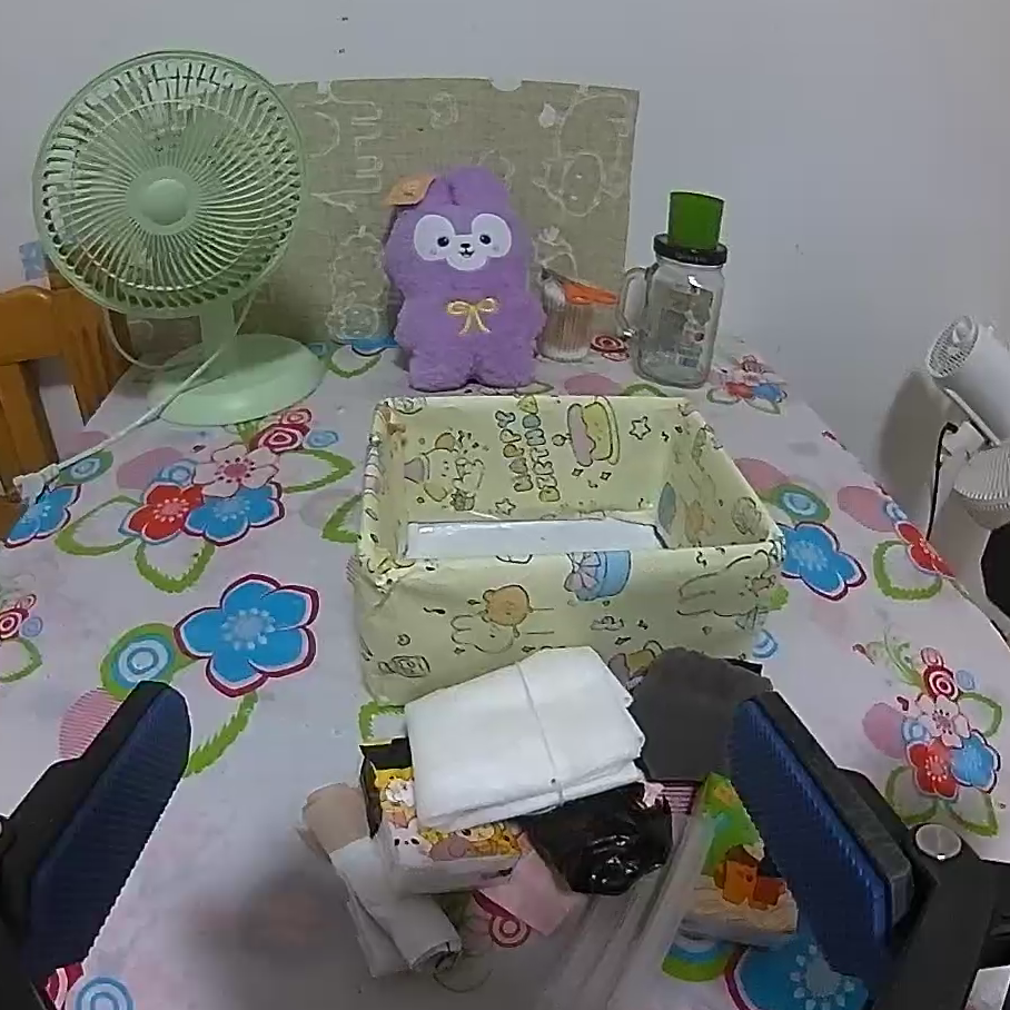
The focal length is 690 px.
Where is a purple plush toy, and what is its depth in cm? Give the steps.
Location: (456, 248)
Endpoints: (399, 291), (531, 271)
Apparent size = √((531 − 399)² + (291 − 271)²) = 134 px
Real size ≈ 12.5 cm
Depth = focal length × real size ÷ apparent size = 690 × 12.5 ÷ 134 = 64.4 cm
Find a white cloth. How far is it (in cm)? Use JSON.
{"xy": [536, 735], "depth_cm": 24.9}
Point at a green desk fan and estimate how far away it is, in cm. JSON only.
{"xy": [171, 167], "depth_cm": 41.2}
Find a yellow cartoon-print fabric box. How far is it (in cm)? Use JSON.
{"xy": [444, 458], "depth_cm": 41.6}
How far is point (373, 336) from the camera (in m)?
0.735
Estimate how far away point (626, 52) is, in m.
0.574
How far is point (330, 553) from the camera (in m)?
0.437
